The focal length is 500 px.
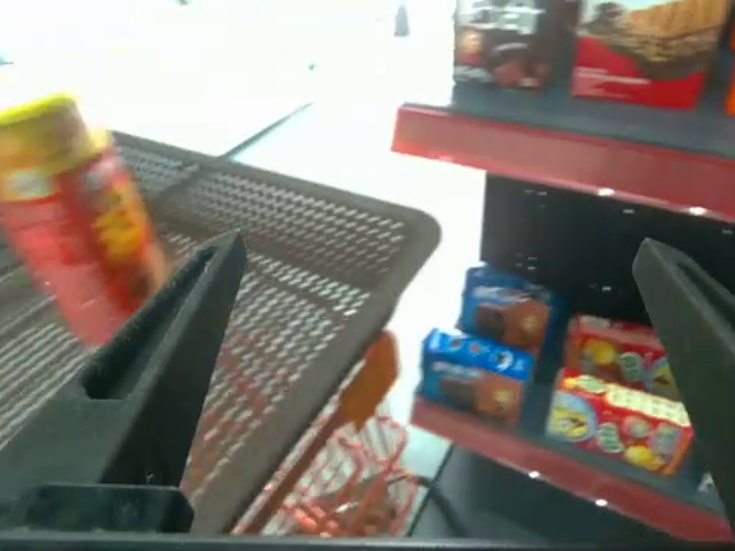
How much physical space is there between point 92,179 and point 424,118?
0.218 meters

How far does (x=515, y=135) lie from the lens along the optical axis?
33.6 centimetres

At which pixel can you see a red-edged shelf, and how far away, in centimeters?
(645,153), 30.4 centimeters

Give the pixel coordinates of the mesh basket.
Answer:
[293, 268]

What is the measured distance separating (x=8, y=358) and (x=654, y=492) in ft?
1.927

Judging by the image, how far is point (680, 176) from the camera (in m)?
0.299

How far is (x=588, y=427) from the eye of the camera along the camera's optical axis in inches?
20.09

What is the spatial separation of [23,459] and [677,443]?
0.545 metres

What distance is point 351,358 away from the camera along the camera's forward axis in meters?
0.270

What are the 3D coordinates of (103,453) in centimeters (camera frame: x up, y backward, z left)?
(-2.5, -7.1, 3.6)

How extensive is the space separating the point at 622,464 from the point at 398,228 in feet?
1.233

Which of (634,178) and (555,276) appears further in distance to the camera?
(555,276)

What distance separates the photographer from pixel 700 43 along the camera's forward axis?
31.2 cm

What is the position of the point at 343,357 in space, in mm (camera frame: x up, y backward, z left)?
(-44, -269, 12)

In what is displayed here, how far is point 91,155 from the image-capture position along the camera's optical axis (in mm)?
241

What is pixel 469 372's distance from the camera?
22.09 inches

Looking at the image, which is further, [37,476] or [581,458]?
[581,458]

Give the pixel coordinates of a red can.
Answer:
(63, 207)

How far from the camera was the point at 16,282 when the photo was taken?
45.5cm
